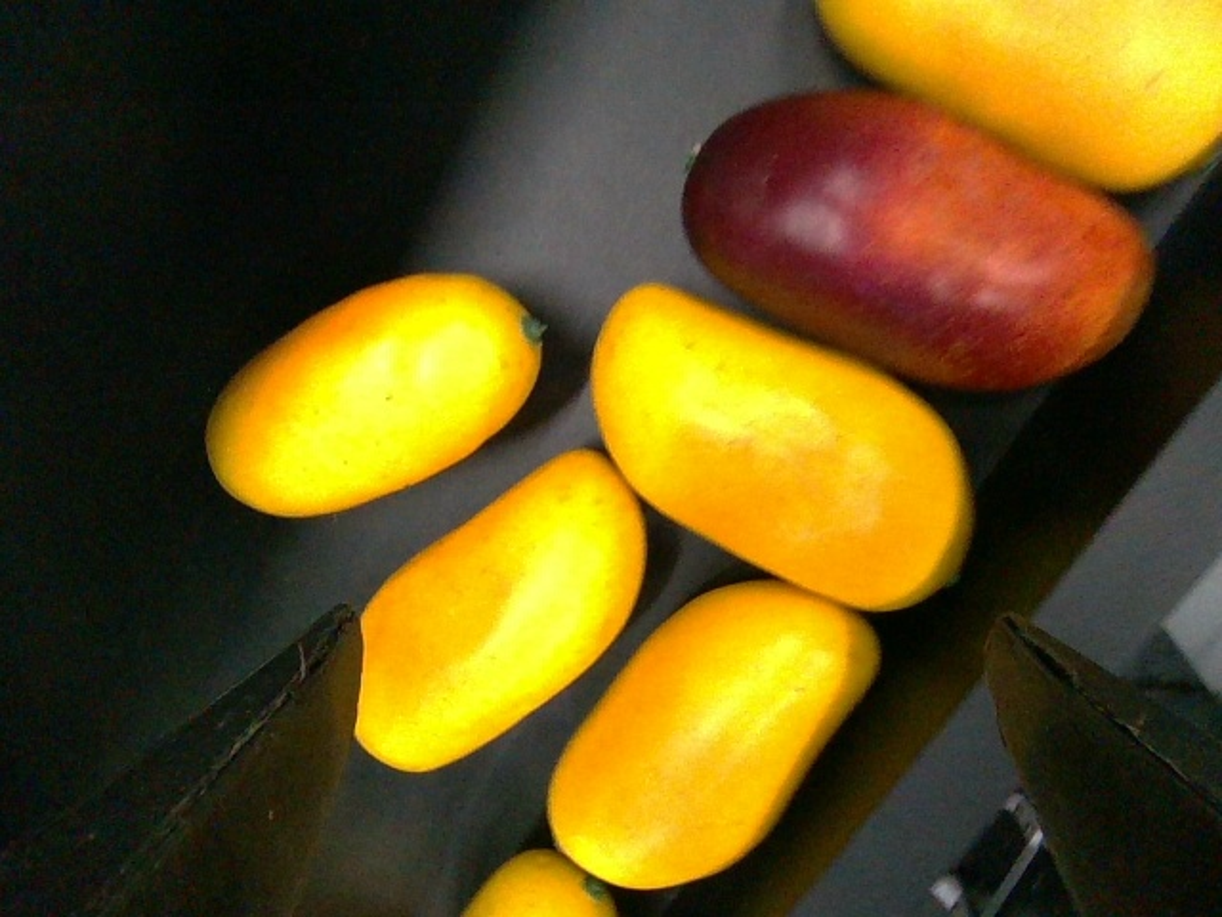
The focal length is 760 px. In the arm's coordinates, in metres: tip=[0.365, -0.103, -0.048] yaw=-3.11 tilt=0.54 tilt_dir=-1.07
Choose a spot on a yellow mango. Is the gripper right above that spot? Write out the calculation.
Yellow mango: pixel (711, 734)
Going straight down, the gripper lands at: (746, 534)
Gap right in the image ~ -0.008 m
Gap up in the image ~ -0.059 m
Image right, in the arm's axes = (cos(yaw), sin(yaw)) = (cos(-3.11), sin(-3.11)) = (-1.000, -0.032)
Image up, in the arm's axes = (-sin(yaw), cos(yaw)) = (0.032, -1.000)
Move = gap right * image right + gap up * image up = -0.008 * (-1.000, -0.032) + (-0.059) * (0.032, -1.000) = (0.006, 0.059) m
New position = tip + move = (0.365, -0.103) + (0.006, 0.059) = (0.371, -0.044) m
Length of the move = sqrt(0.006**2 + 0.059**2) = 0.059 m
Lined up (within 0.02 m)? 0.059 >= 0.02, so no
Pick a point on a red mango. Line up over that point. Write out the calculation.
Red mango: pixel (917, 237)
Going straight down, the gripper lands at: (746, 534)
Gap right in the image ~ 0.039 m
Gap up in the image ~ 0.074 m
Image right, in the arm's axes = (cos(yaw), sin(yaw)) = (cos(-3.11), sin(-3.11)) = (-1.000, -0.032)
Image up, in the arm's axes = (-sin(yaw), cos(yaw)) = (0.032, -1.000)
Move = gap right * image right + gap up * image up = 0.039 * (-1.000, -0.032) + 0.074 * (0.032, -1.000) = (-0.037, -0.075) m
New position = tip + move = (0.365, -0.103) + (-0.037, -0.075) = (0.328, -0.178) m
Length of the move = sqrt((-0.037)**2 + (-0.075)**2) = 0.084 m
Lined up to begin with (within 0.02 m)? 0.084 >= 0.02, so no
